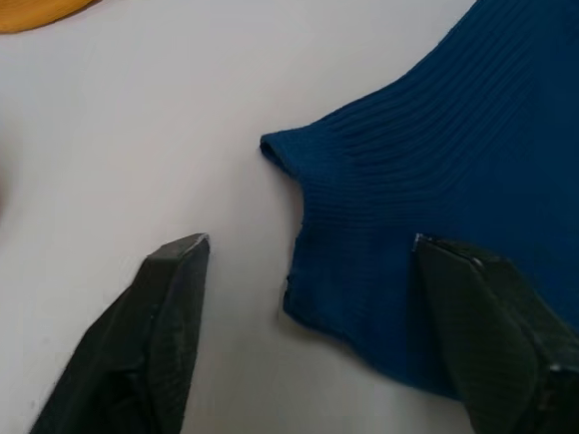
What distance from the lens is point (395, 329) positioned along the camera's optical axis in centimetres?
8.4

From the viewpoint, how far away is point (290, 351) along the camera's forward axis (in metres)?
0.09

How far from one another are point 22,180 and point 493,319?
0.410 feet

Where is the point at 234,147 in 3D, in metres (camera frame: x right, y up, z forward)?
(-0.017, 0.021, 0.118)

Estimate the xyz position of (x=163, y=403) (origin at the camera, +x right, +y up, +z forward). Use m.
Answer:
(-0.020, -0.029, 0.061)

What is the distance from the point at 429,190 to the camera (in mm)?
97

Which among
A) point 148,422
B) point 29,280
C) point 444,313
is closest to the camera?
point 148,422

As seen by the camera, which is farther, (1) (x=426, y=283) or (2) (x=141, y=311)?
(1) (x=426, y=283)

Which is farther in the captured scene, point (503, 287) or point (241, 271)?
point (241, 271)

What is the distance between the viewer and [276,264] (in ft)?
0.33

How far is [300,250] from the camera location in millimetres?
86

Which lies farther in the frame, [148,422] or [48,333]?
[48,333]

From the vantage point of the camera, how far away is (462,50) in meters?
0.11

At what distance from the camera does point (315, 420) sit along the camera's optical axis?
0.09 metres

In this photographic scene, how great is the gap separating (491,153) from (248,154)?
66 millimetres

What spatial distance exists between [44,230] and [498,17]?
143 millimetres

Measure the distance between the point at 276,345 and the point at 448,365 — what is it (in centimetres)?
3.7

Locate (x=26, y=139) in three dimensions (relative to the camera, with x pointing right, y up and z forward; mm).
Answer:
(-83, 25, 121)

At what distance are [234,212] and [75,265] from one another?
43mm

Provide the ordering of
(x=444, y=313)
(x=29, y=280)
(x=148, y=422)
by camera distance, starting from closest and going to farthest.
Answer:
(x=148, y=422), (x=444, y=313), (x=29, y=280)

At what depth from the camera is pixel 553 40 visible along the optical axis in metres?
0.12

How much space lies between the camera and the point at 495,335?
0.06 meters
